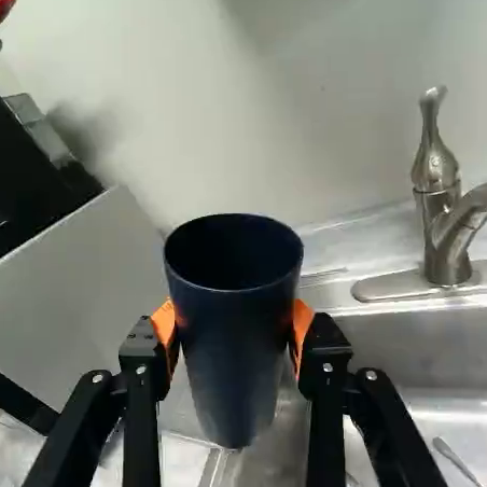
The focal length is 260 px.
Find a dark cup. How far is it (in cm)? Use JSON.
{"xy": [233, 265], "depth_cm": 19.8}
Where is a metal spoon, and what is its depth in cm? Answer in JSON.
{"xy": [439, 443], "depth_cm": 39.2}
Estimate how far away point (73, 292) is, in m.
0.389
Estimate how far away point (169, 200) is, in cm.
58.5
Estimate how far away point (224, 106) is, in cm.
43.1
